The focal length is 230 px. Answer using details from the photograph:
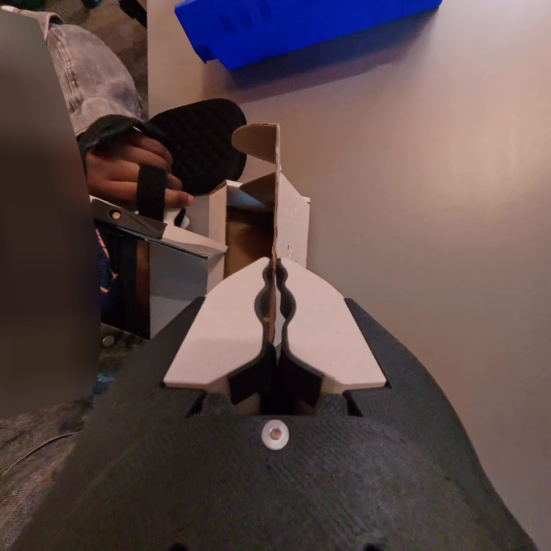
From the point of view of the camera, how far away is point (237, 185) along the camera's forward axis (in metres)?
0.209

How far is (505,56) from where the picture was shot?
23.5cm

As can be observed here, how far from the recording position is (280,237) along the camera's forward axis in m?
0.180

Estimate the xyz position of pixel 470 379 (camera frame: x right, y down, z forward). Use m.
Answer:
(0.213, 0.114, 0.253)

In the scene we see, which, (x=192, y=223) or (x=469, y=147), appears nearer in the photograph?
(x=469, y=147)

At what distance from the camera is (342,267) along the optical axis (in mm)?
295

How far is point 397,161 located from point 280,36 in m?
0.210

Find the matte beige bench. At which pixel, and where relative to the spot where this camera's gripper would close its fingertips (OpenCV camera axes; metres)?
(417, 208), offset (0.163, -0.068, 0.120)

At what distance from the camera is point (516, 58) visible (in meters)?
0.232

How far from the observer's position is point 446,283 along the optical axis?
25.8 cm

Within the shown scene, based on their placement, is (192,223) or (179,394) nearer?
(179,394)

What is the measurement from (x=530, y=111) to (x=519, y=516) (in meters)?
0.416

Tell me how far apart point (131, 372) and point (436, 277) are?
0.974ft

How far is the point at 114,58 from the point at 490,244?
48.2cm

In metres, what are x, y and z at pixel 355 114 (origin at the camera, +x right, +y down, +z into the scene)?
(0.098, -0.198, 0.284)

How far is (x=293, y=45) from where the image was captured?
295 millimetres

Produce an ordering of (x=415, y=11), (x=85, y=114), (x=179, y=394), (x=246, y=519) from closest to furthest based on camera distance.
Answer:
(x=246, y=519) → (x=179, y=394) → (x=85, y=114) → (x=415, y=11)

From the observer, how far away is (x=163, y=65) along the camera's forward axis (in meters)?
0.377

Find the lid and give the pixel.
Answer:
(275, 208)

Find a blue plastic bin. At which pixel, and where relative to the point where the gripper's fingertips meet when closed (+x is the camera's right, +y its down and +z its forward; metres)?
[298, 27], offset (0.027, -0.283, 0.126)
